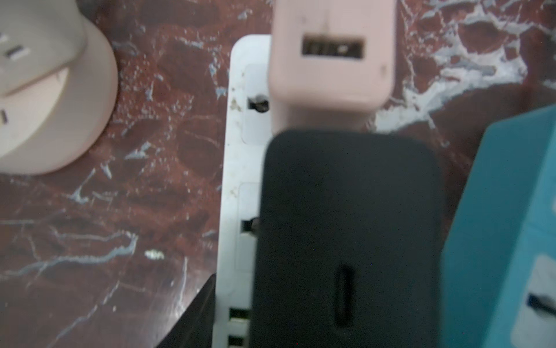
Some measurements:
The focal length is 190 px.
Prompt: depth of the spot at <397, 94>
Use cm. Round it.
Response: approx. 11 cm

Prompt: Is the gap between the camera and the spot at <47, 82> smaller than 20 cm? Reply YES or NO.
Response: YES

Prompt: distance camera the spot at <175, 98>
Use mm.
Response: approx. 121 mm

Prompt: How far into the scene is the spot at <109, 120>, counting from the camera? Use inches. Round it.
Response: approx. 5 in

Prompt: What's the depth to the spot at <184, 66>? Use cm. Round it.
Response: approx. 12 cm

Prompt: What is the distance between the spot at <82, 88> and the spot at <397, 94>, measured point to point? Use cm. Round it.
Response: approx. 17 cm

